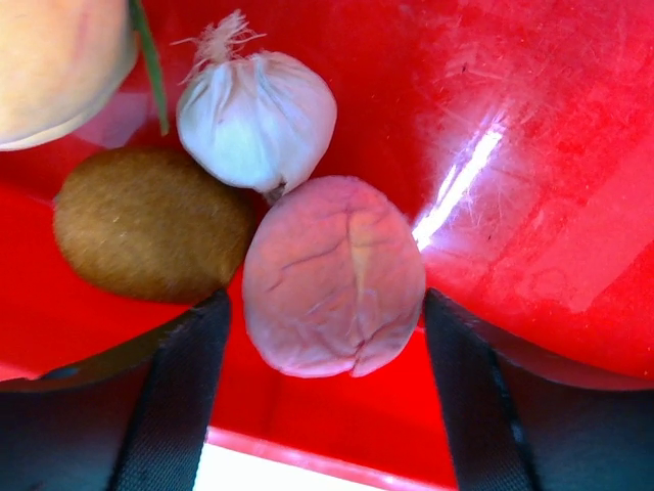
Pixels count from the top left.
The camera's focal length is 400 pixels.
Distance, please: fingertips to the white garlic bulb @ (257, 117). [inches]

2.7 inches

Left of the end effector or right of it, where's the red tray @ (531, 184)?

Right

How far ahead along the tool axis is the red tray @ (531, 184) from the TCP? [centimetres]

3.4 centimetres

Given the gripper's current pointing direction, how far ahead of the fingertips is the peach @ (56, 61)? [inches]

0.3 inches

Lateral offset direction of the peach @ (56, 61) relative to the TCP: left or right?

Left

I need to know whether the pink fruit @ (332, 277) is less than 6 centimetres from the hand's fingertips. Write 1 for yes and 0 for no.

1

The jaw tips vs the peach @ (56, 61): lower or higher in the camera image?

Lower

